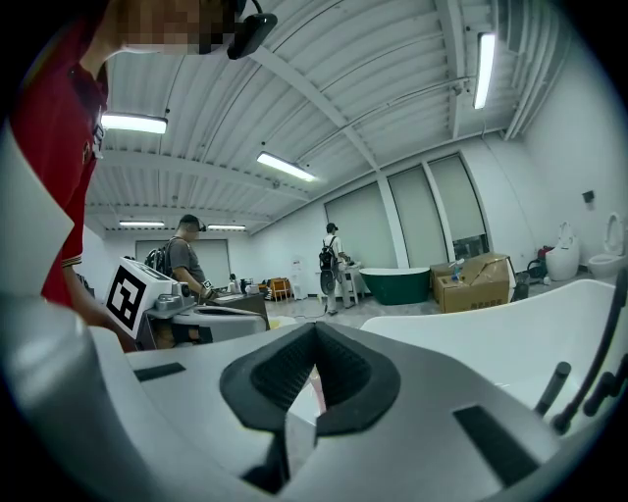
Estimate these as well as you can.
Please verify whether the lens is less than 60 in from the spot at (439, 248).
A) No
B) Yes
A) No
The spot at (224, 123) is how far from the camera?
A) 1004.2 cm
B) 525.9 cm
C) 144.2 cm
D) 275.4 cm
C) 144.2 cm
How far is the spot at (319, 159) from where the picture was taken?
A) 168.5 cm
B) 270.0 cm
B) 270.0 cm
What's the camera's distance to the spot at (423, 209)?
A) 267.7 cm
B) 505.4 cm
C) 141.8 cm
A) 267.7 cm
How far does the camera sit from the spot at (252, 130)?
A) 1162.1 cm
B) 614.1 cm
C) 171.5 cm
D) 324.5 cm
C) 171.5 cm
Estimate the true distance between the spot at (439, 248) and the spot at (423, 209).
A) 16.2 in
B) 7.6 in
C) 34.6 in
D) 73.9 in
C) 34.6 in
